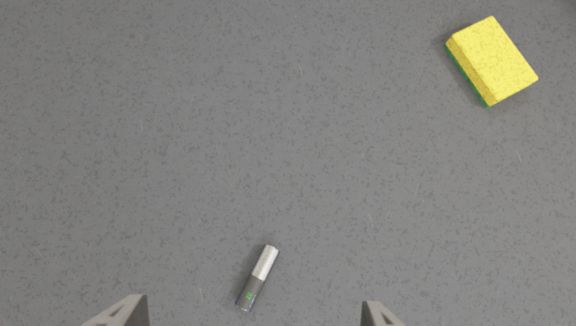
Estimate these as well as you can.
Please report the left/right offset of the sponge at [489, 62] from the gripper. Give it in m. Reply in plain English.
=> The lateral shift required before the jaws line up with the sponge at [489, 62] is 0.239 m to the right.
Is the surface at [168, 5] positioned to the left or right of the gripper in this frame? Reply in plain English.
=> With respect to the fingers, the surface at [168, 5] is located on the left.
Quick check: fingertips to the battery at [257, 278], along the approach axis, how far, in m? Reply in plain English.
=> The along-axis distance from the fingertips to the battery at [257, 278] works out to 0.230 m.
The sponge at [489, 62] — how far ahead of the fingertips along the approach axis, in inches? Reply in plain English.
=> Counting only the direction the gripper points, the sponge at [489, 62] is ahead of the jaw tips by 14.2 in.
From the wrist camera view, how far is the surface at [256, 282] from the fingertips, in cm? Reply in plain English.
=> The surface at [256, 282] lies roughly 26.7 cm from the fingertips.
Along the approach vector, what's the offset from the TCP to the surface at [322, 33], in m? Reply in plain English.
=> The approach-axis offset between the TCP and the surface at [322, 33] is 0.395 m.
